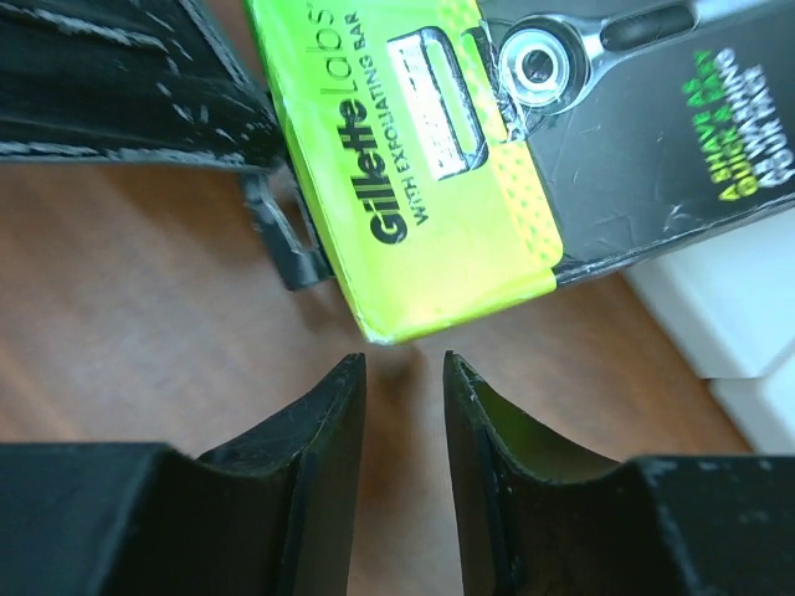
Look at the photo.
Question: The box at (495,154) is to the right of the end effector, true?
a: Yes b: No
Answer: a

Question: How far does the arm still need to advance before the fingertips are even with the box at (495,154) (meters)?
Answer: 0.013 meters

